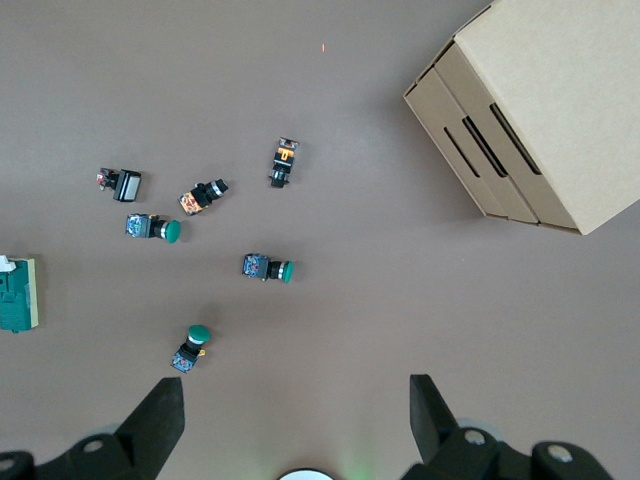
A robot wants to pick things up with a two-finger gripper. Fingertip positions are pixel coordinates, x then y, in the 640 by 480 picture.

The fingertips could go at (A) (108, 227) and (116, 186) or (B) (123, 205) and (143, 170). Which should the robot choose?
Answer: B

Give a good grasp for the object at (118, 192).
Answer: [[121, 209], [140, 163]]

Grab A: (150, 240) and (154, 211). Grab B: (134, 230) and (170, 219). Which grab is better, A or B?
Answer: A

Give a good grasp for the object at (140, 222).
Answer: [[154, 242], [158, 210]]

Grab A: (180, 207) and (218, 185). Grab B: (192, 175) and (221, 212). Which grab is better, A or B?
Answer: B

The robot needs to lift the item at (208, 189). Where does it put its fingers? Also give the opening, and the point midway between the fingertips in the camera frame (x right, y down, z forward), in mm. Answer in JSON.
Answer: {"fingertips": [[196, 180], [216, 208]], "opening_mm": 56, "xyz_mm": [-190, -77, 634]}

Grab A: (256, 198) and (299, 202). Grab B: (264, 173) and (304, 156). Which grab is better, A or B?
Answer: B

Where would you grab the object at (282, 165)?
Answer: [[269, 160], [298, 168]]

